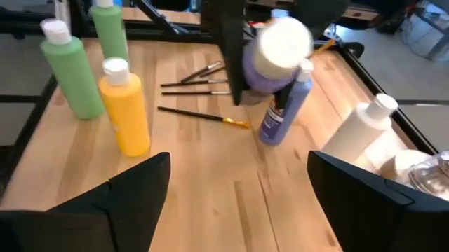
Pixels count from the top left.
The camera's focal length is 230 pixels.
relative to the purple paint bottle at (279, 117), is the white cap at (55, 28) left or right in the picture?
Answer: left
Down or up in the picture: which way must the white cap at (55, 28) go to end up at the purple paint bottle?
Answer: down
